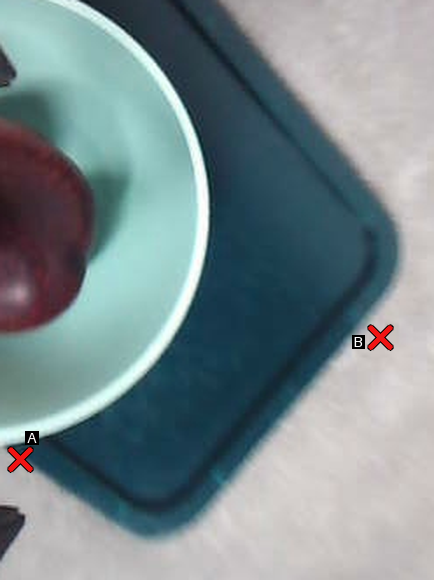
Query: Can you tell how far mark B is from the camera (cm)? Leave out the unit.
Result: 34.9
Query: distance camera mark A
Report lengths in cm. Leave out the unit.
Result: 29.0
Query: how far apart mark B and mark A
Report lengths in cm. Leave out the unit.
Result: 16.1
